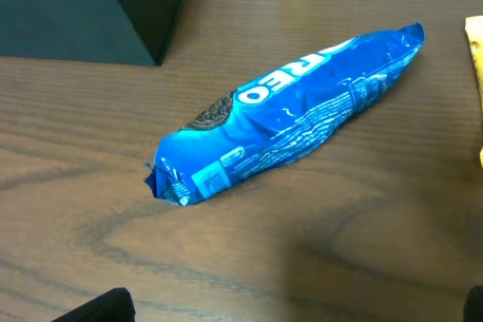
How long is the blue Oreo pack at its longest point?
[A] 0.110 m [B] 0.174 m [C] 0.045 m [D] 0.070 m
B
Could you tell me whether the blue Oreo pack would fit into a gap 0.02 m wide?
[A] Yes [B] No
B
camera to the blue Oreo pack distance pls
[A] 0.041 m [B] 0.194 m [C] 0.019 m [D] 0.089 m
B
